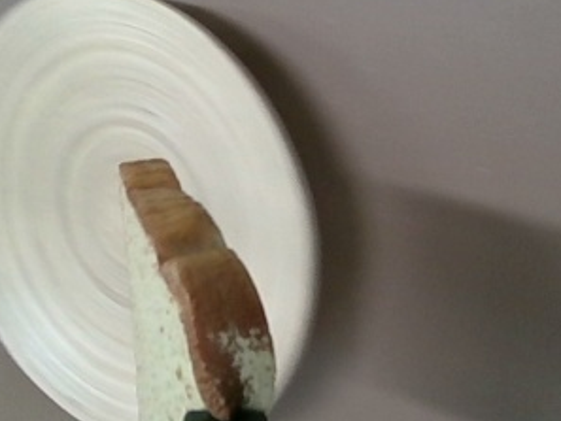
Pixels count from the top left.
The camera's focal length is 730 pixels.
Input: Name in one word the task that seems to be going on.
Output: Serving
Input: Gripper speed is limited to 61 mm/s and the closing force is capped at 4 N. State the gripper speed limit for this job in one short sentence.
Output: The gripper speed limit is 61 mm/s.
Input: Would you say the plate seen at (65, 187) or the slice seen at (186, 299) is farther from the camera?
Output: the plate
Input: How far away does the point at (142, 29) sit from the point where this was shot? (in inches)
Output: approx. 16.3 inches
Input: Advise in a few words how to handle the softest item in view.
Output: Grip it gently to avoid squashing.
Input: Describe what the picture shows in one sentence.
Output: A piece of bread with a brown crust is held at the bottom edge of the view, over a round cream-coloured plate on a greyish surface.
